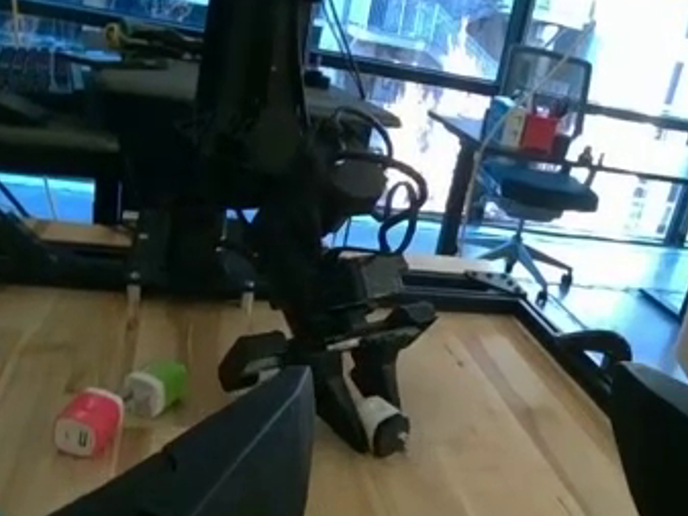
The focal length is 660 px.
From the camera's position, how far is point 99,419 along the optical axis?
0.432 meters

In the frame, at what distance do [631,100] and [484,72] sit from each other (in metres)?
0.898

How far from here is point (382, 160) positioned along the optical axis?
50.6 centimetres

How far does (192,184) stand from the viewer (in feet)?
2.097

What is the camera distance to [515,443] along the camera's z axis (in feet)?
1.681

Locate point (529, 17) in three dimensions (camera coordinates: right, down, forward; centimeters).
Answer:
(98.0, -126.5, 342.0)

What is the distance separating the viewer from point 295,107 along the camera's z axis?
52.3cm

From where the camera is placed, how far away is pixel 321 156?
0.499m

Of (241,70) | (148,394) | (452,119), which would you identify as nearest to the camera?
(148,394)

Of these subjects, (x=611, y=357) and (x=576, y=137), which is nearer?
(x=611, y=357)

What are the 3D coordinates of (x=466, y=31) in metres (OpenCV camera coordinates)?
(0.641, -1.173, 3.410)

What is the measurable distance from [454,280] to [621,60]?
10.780 ft

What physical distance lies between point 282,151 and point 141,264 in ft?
0.768

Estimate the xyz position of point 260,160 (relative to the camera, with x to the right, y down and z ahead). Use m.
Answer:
(-0.062, -0.074, 0.515)

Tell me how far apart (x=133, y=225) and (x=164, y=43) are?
1.420ft

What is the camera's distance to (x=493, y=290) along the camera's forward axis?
776mm

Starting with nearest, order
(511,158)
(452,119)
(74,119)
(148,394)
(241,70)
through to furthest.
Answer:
(148,394)
(241,70)
(74,119)
(511,158)
(452,119)

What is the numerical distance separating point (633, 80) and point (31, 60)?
3.307m

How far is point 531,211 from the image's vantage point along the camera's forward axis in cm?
281.7

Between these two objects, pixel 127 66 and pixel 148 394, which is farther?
pixel 127 66

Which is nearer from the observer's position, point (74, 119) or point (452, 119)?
point (74, 119)

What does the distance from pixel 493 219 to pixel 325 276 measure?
3078 millimetres

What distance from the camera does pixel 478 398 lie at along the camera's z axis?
56.9 centimetres
